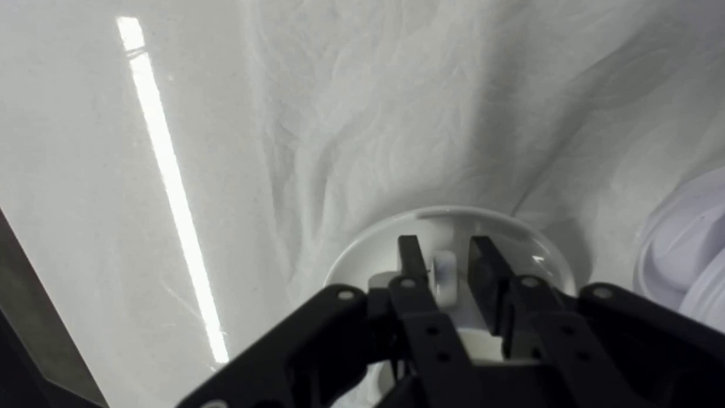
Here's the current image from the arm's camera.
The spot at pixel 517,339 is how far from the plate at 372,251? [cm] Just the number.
9.1
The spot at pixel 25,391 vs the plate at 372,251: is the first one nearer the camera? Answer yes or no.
no
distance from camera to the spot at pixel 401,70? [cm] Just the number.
16.4
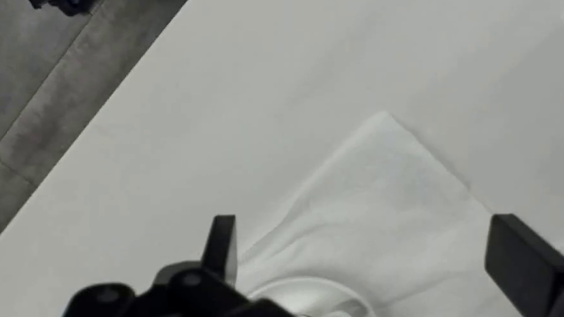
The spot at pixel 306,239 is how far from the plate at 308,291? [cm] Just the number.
4.0
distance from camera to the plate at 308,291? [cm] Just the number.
34.9
